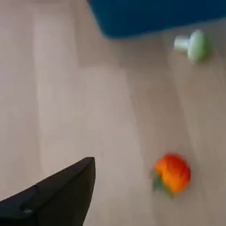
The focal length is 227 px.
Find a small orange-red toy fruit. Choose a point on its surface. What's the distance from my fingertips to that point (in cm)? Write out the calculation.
Where the fingertips would meet: pixel (162, 168), depth ≈ 11.0 cm
Small orange-red toy fruit: pixel (172, 173), depth ≈ 17.8 cm
Forward = object depth - fingertip depth = 17.8 - 11.0 = 6.8 cm
Right of the fingertips ≈ 1.4 cm
Down from the fingertips ≈ 1.6 cm
Distance = √(forward² + right² + down²) = √(6.8² + 1.4² + 1.6²) = 7.1 cm
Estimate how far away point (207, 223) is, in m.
0.194
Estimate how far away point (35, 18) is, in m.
0.261
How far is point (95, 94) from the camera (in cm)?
23.1
